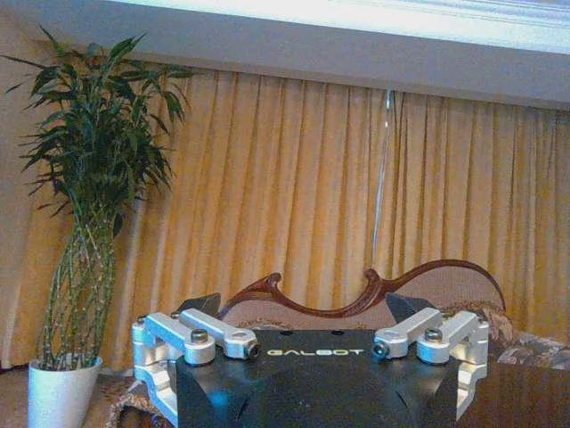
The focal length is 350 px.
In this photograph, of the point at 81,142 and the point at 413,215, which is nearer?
the point at 81,142

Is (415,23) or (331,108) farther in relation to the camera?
(331,108)

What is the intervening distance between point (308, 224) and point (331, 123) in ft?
2.590

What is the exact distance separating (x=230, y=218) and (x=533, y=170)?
2.354m

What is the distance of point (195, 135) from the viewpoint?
261.7 centimetres

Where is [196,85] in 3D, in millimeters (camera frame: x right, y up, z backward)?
(-687, 1014, -2655)

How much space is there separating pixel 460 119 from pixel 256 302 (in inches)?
83.28

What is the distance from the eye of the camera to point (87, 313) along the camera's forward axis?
1.895 metres

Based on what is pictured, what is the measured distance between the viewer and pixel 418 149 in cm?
269.1

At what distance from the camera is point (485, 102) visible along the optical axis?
2.749m

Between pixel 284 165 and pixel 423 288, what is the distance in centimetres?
128.2

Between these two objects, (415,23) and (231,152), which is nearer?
(415,23)

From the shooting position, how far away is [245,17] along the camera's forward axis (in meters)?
1.902

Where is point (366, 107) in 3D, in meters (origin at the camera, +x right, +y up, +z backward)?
(0.612, 0.853, -2.685)

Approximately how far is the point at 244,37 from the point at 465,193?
1.942 m

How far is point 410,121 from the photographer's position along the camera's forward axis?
2715 mm

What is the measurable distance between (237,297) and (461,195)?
1.863m

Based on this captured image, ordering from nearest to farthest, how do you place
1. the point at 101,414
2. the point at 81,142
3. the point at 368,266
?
the point at 81,142
the point at 101,414
the point at 368,266

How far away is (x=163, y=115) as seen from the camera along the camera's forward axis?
2.601 meters

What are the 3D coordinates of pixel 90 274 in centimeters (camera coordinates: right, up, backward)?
(-106.0, -30.0, -188.1)

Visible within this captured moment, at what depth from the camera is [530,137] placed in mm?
2736

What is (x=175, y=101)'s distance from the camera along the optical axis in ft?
7.062

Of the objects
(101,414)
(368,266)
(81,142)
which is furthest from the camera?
(368,266)
